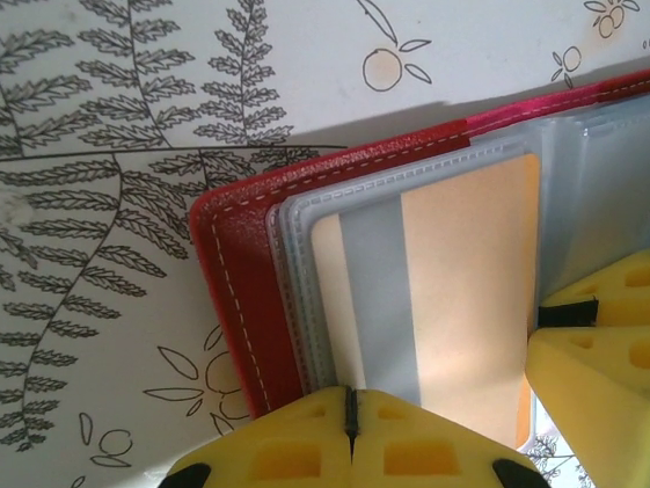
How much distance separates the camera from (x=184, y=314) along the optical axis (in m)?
0.085

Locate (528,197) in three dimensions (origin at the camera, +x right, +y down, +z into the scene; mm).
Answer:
(46, -10, 100)

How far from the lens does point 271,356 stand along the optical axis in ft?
0.282

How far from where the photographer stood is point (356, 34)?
8.2 cm

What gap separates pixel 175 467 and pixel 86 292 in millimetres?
33

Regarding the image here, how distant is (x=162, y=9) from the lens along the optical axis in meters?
0.069

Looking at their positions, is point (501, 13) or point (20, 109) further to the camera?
point (501, 13)

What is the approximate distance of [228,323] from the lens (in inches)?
3.19

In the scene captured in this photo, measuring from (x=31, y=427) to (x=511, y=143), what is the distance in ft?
0.349

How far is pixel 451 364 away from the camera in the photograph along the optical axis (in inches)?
4.07

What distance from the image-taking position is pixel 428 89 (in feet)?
0.300

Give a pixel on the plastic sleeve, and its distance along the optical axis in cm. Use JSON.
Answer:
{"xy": [616, 188], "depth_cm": 11.6}

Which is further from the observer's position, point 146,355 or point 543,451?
point 543,451

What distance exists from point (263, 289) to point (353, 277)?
0.017 meters

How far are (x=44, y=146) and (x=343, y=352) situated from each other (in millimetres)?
62

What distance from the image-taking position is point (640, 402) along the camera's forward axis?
7.9 centimetres

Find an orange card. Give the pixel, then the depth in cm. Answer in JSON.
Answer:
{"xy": [466, 269], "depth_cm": 9.7}

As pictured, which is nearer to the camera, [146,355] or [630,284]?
[146,355]

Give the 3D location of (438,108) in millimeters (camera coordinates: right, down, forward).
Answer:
(24, -28, 94)
